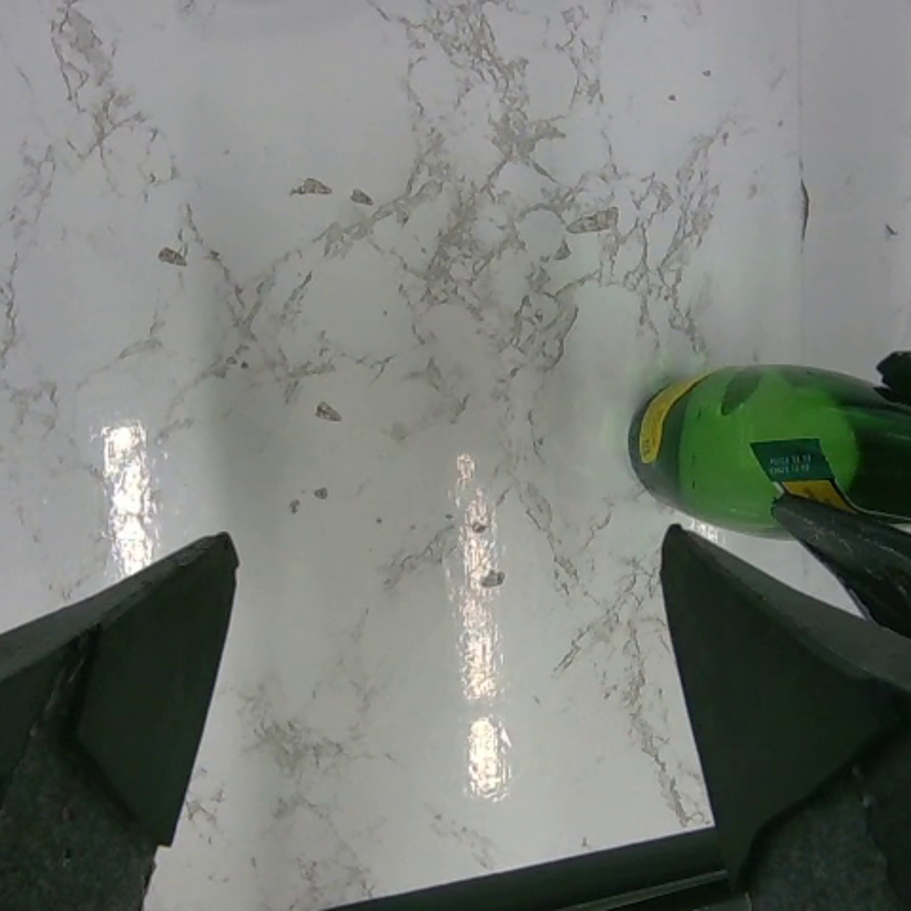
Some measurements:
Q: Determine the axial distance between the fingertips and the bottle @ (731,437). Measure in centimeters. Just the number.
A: 10.0
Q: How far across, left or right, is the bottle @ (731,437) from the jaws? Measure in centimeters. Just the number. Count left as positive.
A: -10.5
